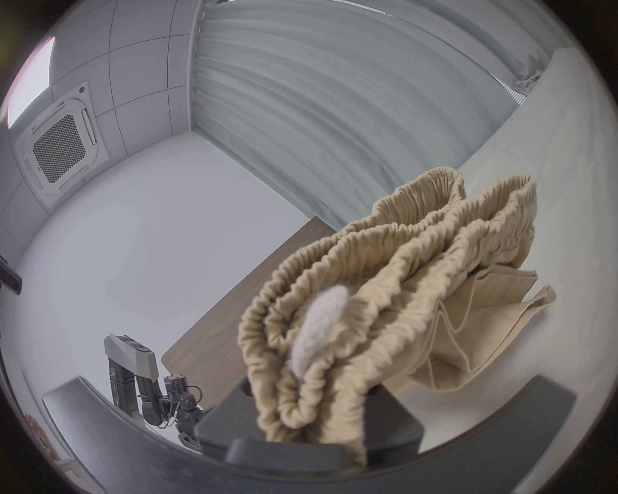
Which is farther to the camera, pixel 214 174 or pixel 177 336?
pixel 214 174

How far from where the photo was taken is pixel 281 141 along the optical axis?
1157 mm

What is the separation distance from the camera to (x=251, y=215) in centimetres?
129.6

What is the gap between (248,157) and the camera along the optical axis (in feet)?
4.712

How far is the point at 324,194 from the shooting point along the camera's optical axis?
127.2cm

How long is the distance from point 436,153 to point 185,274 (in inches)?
63.75

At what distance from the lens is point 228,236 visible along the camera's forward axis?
1.141 meters

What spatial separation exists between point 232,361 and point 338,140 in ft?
4.693

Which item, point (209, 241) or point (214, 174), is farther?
point (214, 174)

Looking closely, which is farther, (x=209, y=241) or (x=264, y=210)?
(x=264, y=210)

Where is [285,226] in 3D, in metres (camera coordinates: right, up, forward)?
(-0.184, 0.175, 1.341)

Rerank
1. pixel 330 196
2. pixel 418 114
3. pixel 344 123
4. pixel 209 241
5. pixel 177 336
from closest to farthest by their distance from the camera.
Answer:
pixel 418 114 → pixel 177 336 → pixel 344 123 → pixel 209 241 → pixel 330 196

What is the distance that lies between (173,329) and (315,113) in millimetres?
1558

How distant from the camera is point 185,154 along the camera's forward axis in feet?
4.668

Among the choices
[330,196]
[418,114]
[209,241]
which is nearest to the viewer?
[418,114]

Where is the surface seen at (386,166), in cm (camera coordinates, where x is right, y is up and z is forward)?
(47.5, 49.1, 89.5)

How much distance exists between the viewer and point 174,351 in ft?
2.183

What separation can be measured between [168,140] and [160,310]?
2.070m

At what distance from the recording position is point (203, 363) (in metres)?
0.682

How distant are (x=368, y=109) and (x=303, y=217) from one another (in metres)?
0.955

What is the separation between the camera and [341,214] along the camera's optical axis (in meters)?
1.290

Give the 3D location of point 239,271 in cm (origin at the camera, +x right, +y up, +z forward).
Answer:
(-44.5, -15.7, 104.0)

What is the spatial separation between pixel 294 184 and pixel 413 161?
92.3 centimetres
